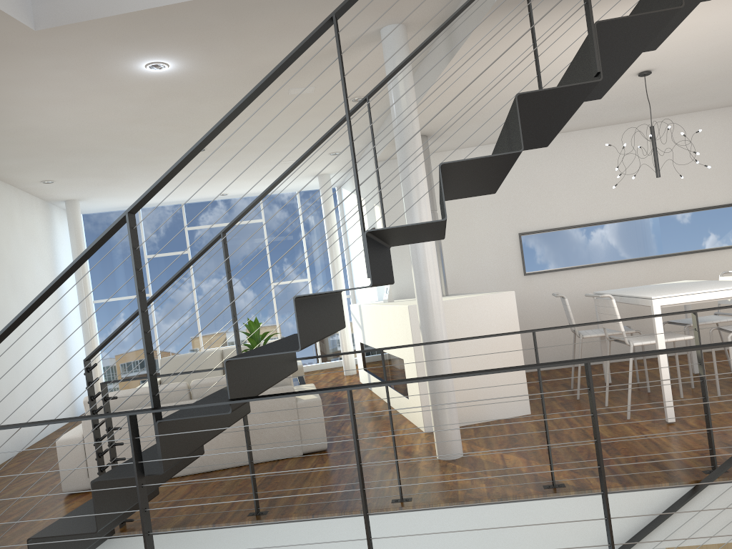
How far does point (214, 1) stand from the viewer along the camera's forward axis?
294cm

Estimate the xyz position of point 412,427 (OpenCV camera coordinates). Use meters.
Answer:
(0.32, 0.94, 4.38)

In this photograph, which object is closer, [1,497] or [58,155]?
[1,497]

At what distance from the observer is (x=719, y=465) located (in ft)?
9.30

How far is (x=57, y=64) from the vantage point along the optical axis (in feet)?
11.2

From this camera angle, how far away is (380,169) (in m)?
6.16

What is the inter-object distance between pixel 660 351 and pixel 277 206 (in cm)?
712

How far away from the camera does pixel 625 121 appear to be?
5806 mm

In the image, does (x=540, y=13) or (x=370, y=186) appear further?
(x=370, y=186)

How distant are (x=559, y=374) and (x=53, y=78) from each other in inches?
179

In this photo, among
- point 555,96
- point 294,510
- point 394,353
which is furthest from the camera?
point 394,353

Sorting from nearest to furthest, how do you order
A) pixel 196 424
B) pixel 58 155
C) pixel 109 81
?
pixel 196 424 < pixel 109 81 < pixel 58 155

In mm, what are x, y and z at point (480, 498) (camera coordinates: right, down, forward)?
(509, 921, 2812)

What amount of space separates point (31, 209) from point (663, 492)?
623cm

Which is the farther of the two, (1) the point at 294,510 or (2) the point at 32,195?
(2) the point at 32,195

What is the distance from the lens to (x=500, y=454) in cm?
345

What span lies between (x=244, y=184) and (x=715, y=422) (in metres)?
5.60

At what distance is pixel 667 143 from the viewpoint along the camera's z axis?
230 inches

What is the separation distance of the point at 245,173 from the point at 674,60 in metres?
4.31

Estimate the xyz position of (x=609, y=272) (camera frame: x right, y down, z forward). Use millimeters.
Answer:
(2278, -172, 5930)

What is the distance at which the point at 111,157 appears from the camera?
5.47 metres

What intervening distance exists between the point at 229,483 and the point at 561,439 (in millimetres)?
1888

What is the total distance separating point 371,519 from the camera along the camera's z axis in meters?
2.85
